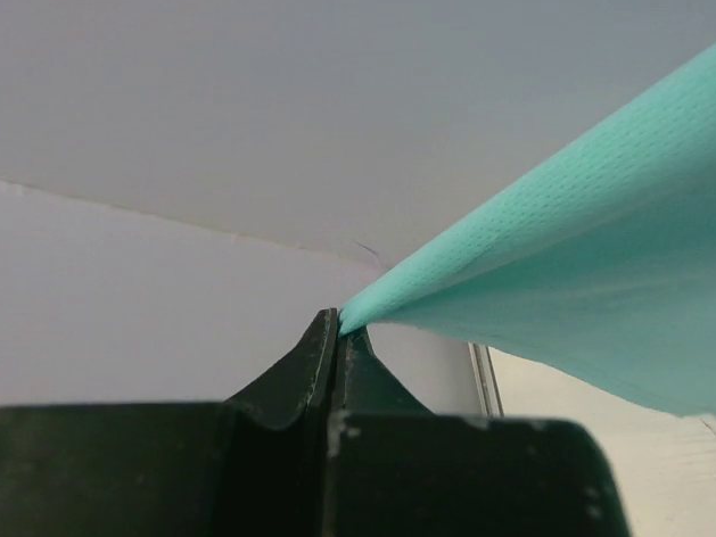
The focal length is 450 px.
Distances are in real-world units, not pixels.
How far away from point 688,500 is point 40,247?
562 millimetres

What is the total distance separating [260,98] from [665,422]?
435 mm

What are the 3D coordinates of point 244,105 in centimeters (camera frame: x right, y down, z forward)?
(-7.3, -10.5, 28.7)

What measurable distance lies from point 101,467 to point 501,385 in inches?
21.63

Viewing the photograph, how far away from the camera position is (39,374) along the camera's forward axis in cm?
30.0

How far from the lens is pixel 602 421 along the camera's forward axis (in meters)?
0.438

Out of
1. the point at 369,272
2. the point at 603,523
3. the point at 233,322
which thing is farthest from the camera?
the point at 369,272

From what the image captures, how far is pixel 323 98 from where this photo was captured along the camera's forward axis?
29.0 centimetres

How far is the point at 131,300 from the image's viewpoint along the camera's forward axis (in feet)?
1.174

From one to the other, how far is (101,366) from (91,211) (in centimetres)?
12.9

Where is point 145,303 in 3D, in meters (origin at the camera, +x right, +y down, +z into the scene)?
(-0.174, 0.028, 0.364)

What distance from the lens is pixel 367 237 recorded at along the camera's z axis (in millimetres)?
479

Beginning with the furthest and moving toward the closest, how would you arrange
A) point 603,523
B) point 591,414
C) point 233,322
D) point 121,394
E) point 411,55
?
point 591,414, point 233,322, point 121,394, point 411,55, point 603,523

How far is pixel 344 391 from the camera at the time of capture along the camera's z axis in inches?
3.21

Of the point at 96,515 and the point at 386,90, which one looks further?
the point at 386,90

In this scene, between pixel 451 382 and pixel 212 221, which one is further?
pixel 451 382

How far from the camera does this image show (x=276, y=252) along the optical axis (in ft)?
1.536

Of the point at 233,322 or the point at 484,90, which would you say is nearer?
the point at 484,90

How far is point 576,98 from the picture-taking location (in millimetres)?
318

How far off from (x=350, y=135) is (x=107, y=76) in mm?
156

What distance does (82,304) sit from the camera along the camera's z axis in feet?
1.095

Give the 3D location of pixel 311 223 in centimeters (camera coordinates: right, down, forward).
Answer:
(-4.6, -4.4, 44.0)

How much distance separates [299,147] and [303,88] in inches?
2.27
